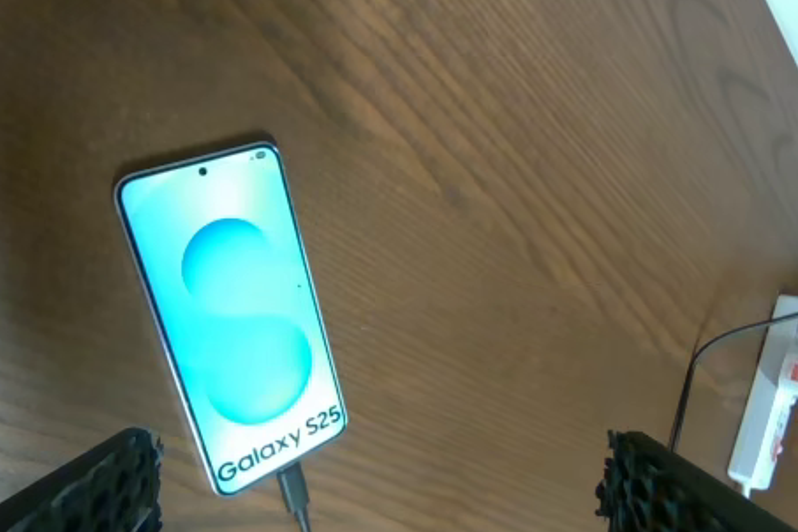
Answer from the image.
- From what you can see, is the phone too wide to fit between fingers opened to 4 cm? Answer in JSON.
- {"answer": true}
- The white adapter plug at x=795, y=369 is where the phone has to end up. Which way does it move, left or right? Answer in JSON.
- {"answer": "right"}
- If someone slid the white adapter plug over to the phone, would it travel up or down in the frame? Answer in JSON.
- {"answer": "up"}
- Using the phone as the baseline, is the white adapter plug closer to the camera or farther from it? Answer in JSON.
- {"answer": "farther"}
